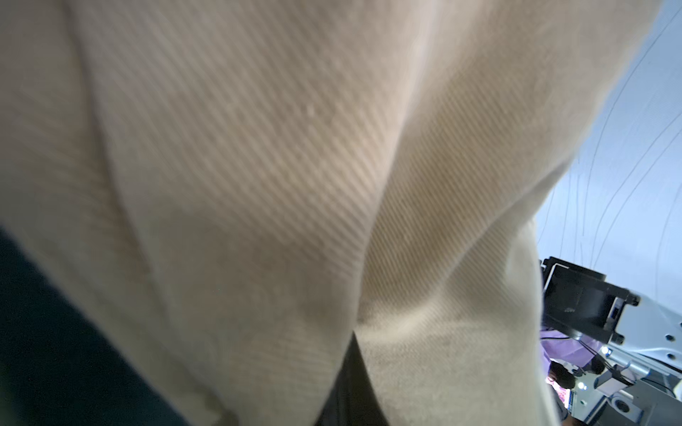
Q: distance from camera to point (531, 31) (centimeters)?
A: Roughly 6.1 centimeters from the viewpoint.
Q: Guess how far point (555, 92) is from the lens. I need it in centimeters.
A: 6.5 centimeters from the camera.
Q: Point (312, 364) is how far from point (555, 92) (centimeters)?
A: That's roughly 10.0 centimeters.
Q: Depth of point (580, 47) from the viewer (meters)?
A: 0.064 meters or so.
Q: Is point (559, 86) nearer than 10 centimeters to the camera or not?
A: yes
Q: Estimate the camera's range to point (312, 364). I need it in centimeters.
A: Around 7.2 centimeters.
